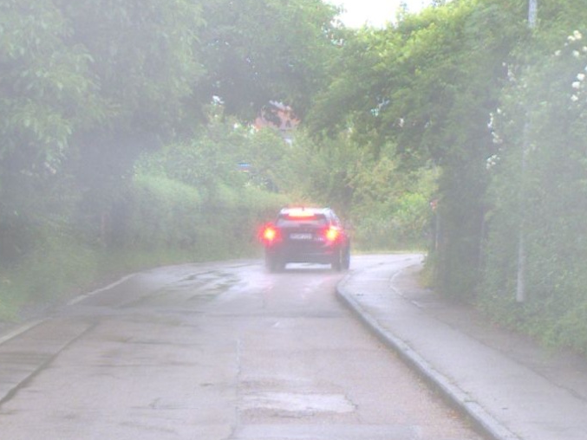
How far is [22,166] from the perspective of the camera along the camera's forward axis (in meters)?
40.8

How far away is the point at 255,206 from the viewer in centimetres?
7969

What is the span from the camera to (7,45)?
4040cm

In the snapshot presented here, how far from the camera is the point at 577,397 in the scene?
22927mm

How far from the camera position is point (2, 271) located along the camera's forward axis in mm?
45822
